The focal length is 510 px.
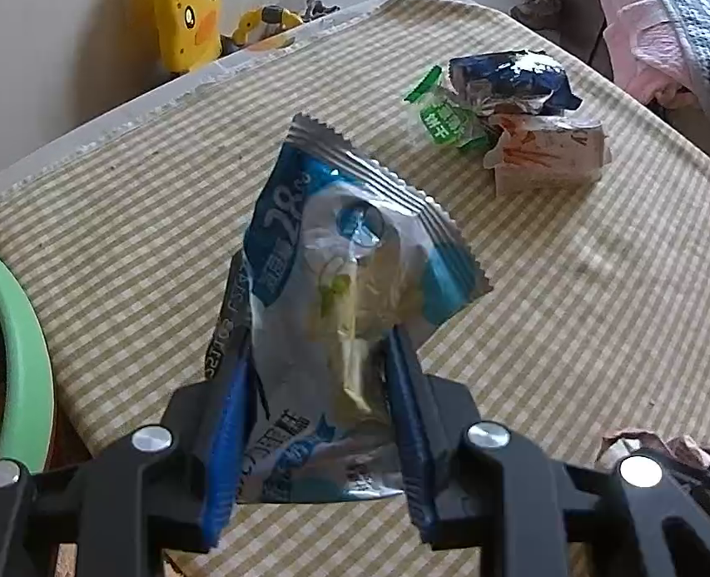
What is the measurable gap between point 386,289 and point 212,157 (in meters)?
0.256

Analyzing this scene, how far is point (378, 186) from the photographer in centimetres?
12.6

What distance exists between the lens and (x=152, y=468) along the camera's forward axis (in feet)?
0.246

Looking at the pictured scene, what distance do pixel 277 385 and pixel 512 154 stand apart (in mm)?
288

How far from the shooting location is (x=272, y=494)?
0.387ft

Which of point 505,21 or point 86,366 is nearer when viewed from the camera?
point 86,366

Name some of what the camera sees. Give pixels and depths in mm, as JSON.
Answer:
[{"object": "white carton", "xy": [550, 156], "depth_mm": 343}, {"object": "bin", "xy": [30, 356], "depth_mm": 219}, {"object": "bed", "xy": [704, 7], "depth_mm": 552}, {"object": "checked tablecloth", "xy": [621, 315], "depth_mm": 313}, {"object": "dark blue bag", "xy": [513, 77], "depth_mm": 329}, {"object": "green wrapper", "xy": [442, 115], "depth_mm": 342}]

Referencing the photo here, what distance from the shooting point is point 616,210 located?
0.361 meters

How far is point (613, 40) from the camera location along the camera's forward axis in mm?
655

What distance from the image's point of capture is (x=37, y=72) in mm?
528

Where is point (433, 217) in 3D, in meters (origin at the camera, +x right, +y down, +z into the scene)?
(0.020, -0.018, 0.131)

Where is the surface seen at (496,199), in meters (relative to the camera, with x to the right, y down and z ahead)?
(0.101, -0.061, 0.350)

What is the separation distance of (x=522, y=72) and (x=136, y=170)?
28.4 centimetres

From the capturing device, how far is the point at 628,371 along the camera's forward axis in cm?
29.0

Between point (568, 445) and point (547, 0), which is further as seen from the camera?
point (547, 0)

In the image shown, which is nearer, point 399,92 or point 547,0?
point 399,92

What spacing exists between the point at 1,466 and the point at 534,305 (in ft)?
0.969

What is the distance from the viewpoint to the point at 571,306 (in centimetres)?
31.1
